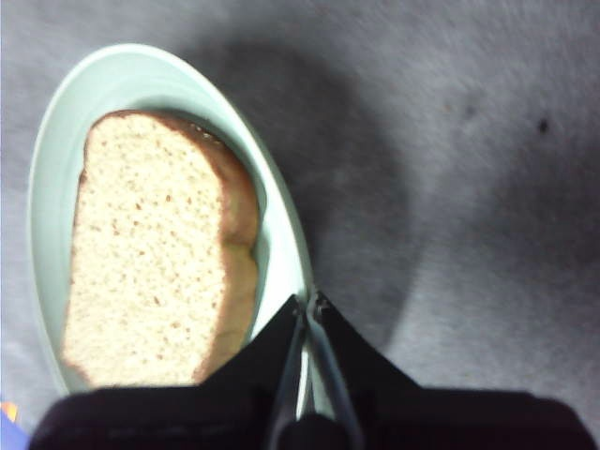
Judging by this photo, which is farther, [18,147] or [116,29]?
[18,147]

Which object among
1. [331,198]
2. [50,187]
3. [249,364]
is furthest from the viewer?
[50,187]

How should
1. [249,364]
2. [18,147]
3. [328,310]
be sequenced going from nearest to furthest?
[249,364]
[328,310]
[18,147]

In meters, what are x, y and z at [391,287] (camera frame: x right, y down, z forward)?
(0.033, 0.025, 0.164)

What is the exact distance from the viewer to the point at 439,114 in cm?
15.6

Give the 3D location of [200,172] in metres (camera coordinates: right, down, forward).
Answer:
(-0.040, -0.019, 0.157)

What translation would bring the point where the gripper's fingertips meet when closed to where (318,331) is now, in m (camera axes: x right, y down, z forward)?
(0.003, 0.001, -0.029)

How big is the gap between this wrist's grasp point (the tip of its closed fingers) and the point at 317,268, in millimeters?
46

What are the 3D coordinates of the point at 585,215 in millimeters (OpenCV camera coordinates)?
(88, -3, 135)

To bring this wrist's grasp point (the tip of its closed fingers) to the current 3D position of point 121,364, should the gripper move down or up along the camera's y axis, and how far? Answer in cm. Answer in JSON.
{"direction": "down", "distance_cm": 3.7}

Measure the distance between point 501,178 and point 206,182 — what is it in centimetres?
10.4

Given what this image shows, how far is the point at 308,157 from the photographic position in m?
0.18

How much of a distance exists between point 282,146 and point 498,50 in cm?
9.1

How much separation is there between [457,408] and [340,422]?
25 millimetres

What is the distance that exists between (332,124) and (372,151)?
0.071 ft

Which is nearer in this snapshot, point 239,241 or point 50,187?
point 239,241

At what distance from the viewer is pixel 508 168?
0.15 metres

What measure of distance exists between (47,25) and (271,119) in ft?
0.62

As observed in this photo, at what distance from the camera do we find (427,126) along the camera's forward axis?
158 millimetres

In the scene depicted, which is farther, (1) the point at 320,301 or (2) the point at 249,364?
(1) the point at 320,301

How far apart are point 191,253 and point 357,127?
0.270 ft

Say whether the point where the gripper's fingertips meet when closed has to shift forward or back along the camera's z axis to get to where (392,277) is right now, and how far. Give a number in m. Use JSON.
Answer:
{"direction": "forward", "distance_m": 0.030}

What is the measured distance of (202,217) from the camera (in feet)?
0.52

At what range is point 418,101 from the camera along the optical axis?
159 millimetres

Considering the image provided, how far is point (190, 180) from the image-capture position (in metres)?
0.16

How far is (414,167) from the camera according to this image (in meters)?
0.16

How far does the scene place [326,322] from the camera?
108 mm
